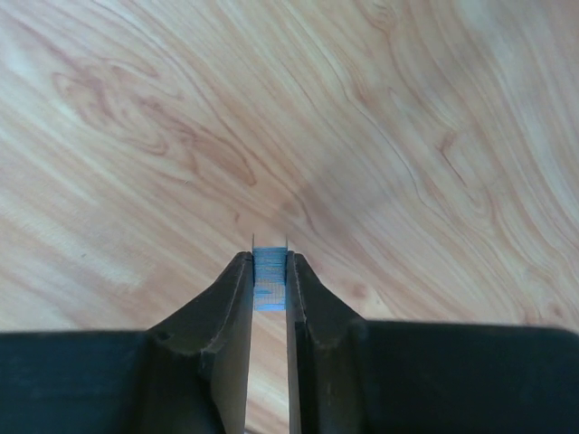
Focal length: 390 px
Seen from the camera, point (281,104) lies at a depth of 142 mm.
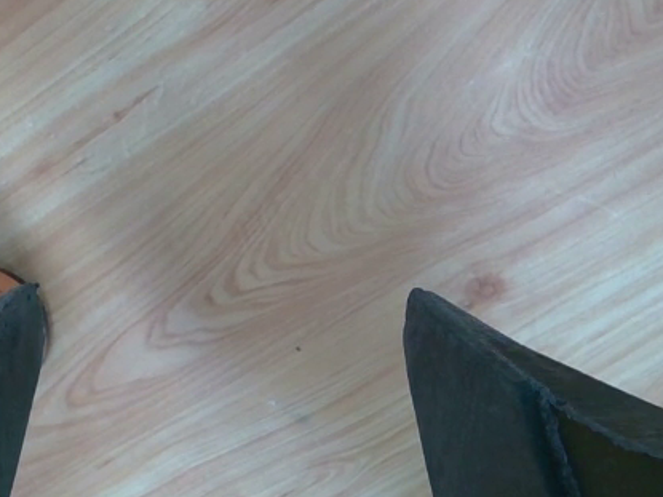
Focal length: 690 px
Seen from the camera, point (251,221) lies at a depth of 272 mm.
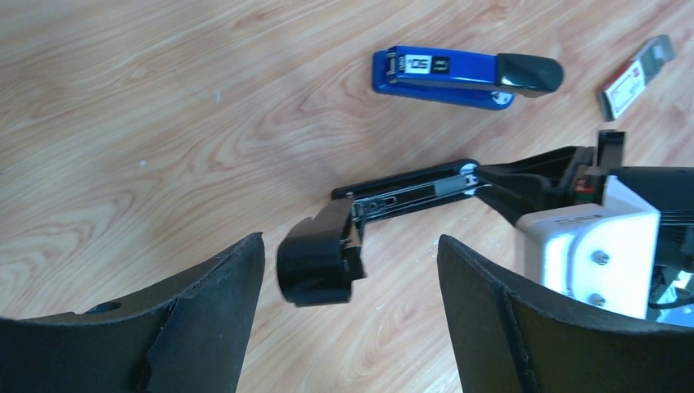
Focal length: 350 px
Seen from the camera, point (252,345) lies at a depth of 264 mm.
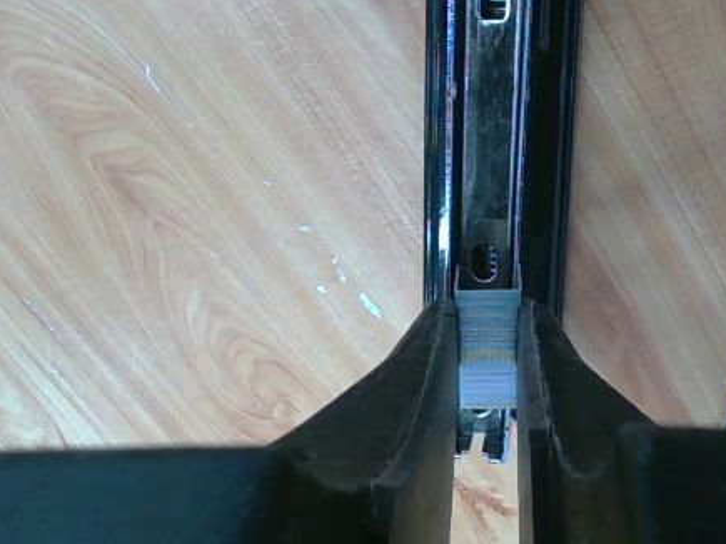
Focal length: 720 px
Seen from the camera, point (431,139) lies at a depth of 166 mm.
